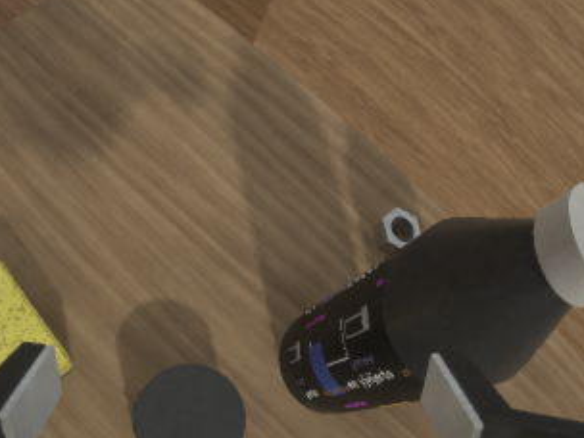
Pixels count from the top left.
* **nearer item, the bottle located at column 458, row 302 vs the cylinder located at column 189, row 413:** bottle
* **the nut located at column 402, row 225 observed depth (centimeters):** 30.2
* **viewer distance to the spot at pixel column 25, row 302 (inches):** 7.1
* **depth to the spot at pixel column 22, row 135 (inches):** 9.5
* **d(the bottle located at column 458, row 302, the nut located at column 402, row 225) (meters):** 0.172
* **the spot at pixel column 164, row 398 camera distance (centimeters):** 18.5
